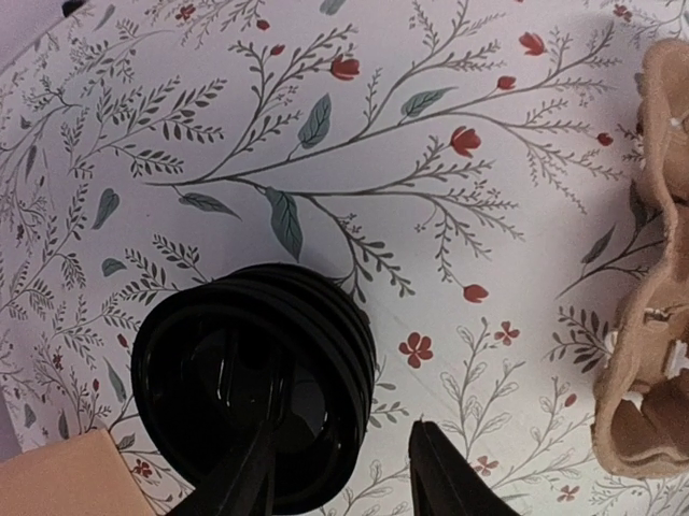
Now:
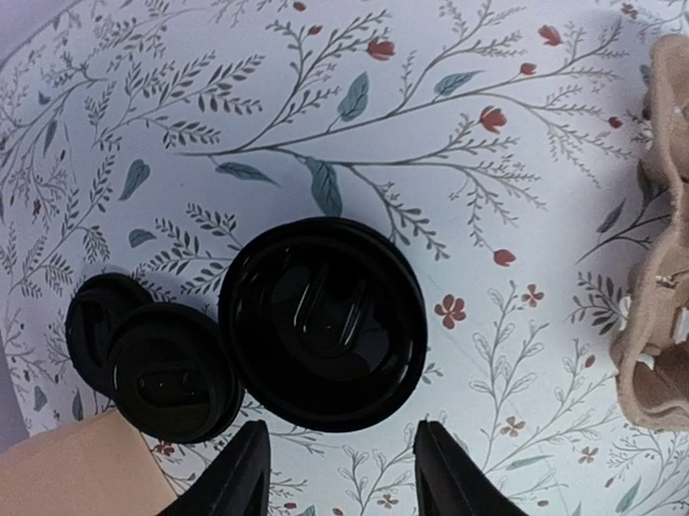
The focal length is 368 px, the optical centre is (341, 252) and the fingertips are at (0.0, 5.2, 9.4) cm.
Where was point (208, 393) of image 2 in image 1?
[173, 424]
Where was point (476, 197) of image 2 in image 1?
[445, 228]
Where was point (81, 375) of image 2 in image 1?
[65, 396]
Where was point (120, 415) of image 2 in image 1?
[102, 436]
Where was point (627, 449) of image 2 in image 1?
[611, 487]
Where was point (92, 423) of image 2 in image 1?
[78, 441]
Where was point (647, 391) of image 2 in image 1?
[629, 437]
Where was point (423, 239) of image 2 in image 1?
[387, 274]
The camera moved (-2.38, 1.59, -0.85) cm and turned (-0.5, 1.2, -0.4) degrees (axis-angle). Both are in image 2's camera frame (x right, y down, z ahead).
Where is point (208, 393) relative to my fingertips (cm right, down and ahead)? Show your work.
Same point in image 1: (173, 424)
Lens distortion: too large to triangulate
Depth by eye ≈ 17.5 cm
Right of the camera ≈ -7.0 cm
Down from the camera ≈ 7.4 cm
Offset = (right, down, depth) - fingertips = (-7.0, 7.4, 17.5) - (0.0, 5.2, 9.4) = (-7.0, 2.2, 8.1) cm
Between the fingers? no
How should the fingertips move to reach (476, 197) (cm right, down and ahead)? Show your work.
Same point in image 1: (445, 228)
Lens distortion: too large to triangulate
Depth by eye ≈ 18.0 cm
Right of the camera ≈ 7.0 cm
Down from the camera ≈ -2.9 cm
Offset = (right, down, depth) - fingertips = (7.0, -2.9, 18.0) - (0.0, 5.2, 9.4) = (7.0, -8.1, 8.6) cm
Between the fingers? no
